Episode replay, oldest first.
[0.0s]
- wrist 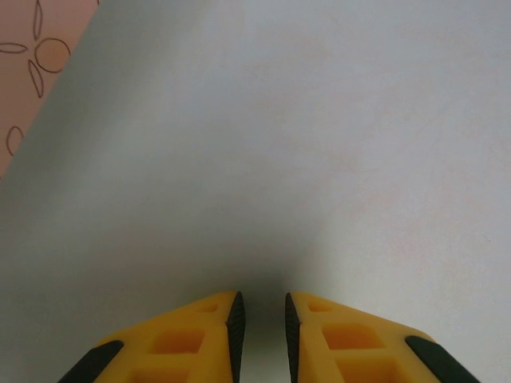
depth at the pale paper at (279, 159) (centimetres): 9
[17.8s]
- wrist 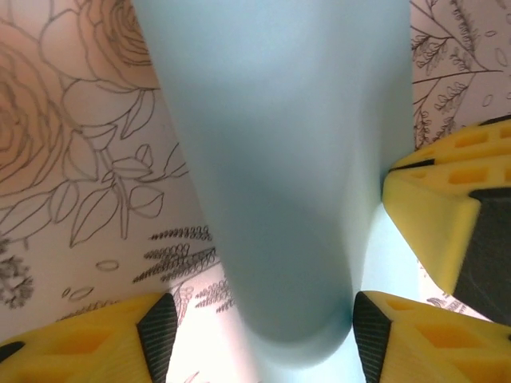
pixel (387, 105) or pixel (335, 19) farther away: pixel (387, 105)
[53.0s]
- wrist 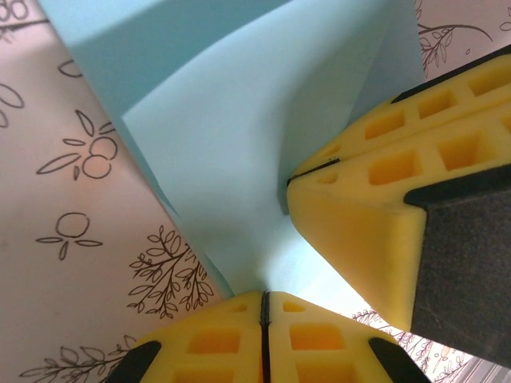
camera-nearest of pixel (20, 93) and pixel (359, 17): pixel (20, 93)
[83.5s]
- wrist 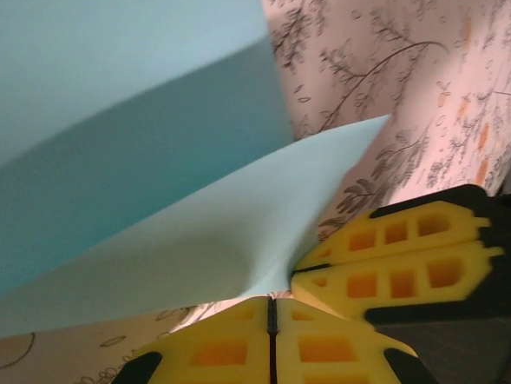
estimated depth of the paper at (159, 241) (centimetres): 8
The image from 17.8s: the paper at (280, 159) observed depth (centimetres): 9
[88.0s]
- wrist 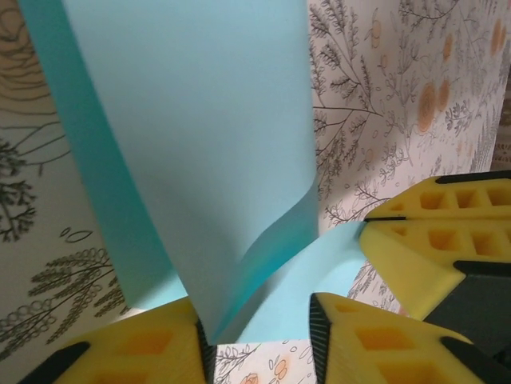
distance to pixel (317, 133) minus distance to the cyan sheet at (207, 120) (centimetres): 5
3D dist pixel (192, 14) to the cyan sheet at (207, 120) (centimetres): 3
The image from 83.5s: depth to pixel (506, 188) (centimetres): 13
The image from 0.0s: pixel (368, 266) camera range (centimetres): 10
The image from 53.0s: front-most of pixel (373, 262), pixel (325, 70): pixel (373, 262)
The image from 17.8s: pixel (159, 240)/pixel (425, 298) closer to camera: pixel (159, 240)
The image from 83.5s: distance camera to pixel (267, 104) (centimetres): 10
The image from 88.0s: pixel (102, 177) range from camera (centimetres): 8
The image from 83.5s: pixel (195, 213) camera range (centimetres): 9
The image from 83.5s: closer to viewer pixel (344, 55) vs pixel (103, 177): pixel (103, 177)
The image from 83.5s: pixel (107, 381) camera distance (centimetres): 8
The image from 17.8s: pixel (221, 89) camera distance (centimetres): 8
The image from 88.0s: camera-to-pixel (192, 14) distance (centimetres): 9
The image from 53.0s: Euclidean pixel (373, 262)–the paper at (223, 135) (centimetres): 4
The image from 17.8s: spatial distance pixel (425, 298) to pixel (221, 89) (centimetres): 14
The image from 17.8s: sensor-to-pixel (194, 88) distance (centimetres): 8
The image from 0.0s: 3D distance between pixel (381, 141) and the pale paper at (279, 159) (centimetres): 3
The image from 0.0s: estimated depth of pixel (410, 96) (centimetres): 9
